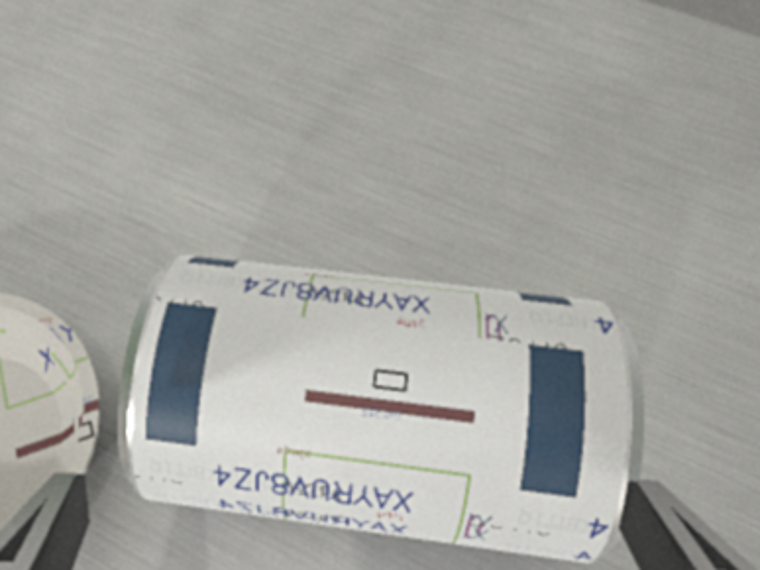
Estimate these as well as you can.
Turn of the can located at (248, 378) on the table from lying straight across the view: 6°
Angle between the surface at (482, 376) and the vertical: 87°
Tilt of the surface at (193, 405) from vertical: 59°
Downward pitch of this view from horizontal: 64°
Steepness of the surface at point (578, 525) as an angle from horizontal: 61°
